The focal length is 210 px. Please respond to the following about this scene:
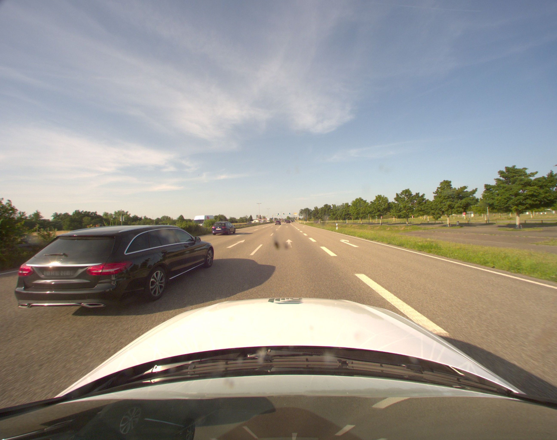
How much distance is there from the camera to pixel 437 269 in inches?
243

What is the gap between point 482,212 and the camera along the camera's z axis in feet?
177

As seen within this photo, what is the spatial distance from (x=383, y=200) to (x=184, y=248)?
5611cm

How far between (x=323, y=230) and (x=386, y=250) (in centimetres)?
1891

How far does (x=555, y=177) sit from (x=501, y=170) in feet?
15.6

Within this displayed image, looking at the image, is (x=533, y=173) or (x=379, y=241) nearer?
(x=379, y=241)

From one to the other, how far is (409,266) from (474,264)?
227 cm

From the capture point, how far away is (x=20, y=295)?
2091 mm

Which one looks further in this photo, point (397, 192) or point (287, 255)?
point (397, 192)

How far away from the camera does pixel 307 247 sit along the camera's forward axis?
37.9 ft

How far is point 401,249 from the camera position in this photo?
10.1 meters

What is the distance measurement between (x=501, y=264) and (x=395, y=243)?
5.77m

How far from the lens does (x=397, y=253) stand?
902 cm

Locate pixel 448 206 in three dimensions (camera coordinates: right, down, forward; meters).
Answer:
(27.45, -1.96, 34.44)

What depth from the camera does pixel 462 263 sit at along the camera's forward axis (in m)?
6.88

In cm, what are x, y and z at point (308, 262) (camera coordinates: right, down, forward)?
(93, 153, 746)

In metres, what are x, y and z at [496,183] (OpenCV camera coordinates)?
(29.65, -4.78, 28.81)

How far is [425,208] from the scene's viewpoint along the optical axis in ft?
126

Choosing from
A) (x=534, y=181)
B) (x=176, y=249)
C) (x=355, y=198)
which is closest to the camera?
(x=176, y=249)

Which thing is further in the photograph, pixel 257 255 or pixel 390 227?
pixel 390 227

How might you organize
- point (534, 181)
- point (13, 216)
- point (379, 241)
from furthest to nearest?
point (534, 181), point (379, 241), point (13, 216)

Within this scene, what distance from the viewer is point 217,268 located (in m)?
6.54

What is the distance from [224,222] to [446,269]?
19336mm
